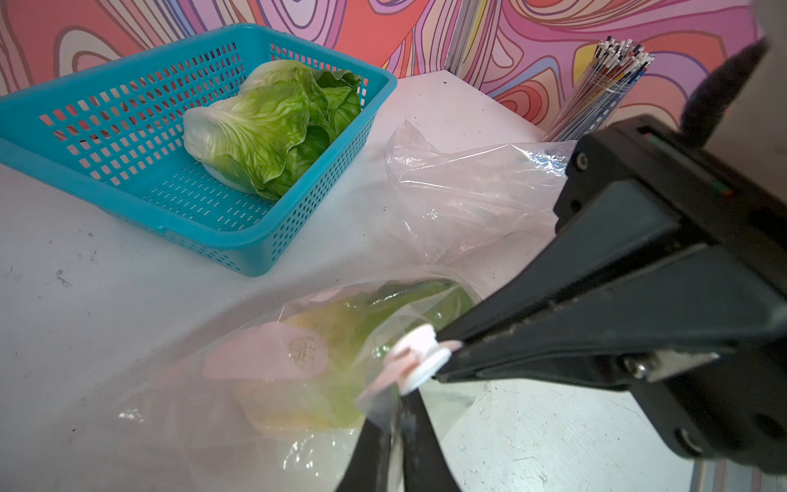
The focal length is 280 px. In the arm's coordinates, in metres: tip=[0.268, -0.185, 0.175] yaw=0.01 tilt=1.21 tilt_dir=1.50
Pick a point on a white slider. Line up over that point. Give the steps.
White slider: at (419, 358)
Where the gripper would land: (395, 397)
Gap right in the image: about 0.003 m
Gap up in the image: about 0.005 m
Image right, in the arm's axes = (cos(yaw), sin(yaw)) = (cos(0.01), sin(0.01)) = (1.000, 0.010)
Image up, in the arm's axes = (-sin(yaw), cos(yaw)) = (-0.010, 1.000)
Move = gap right * image right + gap up * image up = 0.003 * (1.000, 0.010) + 0.005 * (-0.010, 1.000) = (0.003, 0.005) m
Goal = tip + move = (0.268, -0.185) + (0.003, 0.005) = (0.271, -0.180) m
Distance to move = sqrt(0.003^2 + 0.005^2) = 0.006 m
Lined up already (within 0.02 m)? 0.006 < 0.02, so yes
